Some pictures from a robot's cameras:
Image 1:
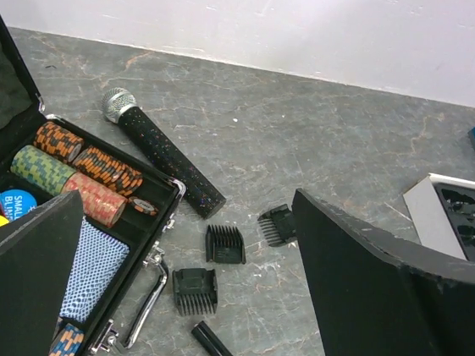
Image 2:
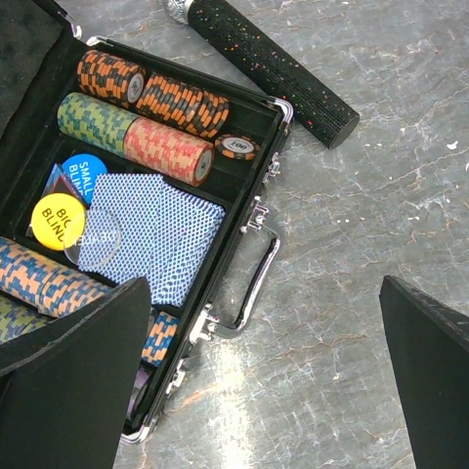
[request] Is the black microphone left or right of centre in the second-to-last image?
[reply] left
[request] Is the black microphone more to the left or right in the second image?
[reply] right
